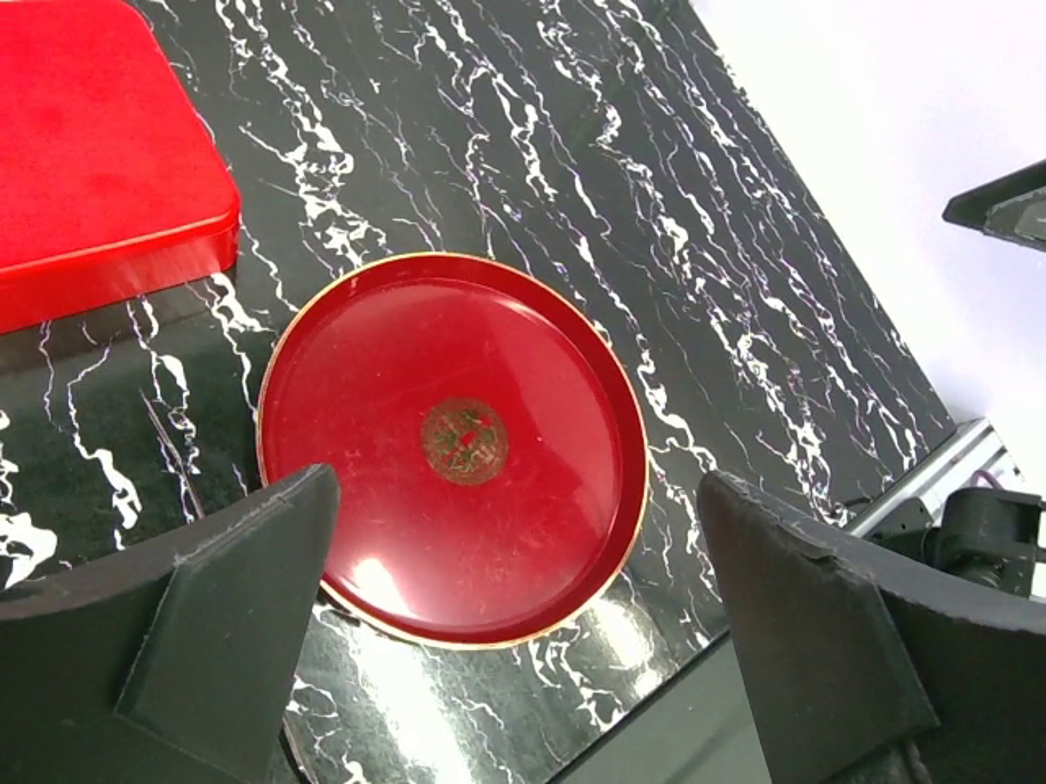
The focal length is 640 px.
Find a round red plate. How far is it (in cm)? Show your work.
Pixel: (469, 409)
Edges: (357, 272), (556, 625)
Span in the image = √((556 - 357)² + (625 - 272)²) = 405 px
Real span ≈ 29.8 cm
Depth = focal length × real span / span in the image = 640 × 29.8 / 405 = 47.1 cm
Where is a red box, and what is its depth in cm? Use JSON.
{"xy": [118, 191], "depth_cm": 38.3}
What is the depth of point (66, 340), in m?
0.40
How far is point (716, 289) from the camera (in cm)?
67.4
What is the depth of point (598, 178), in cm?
65.7
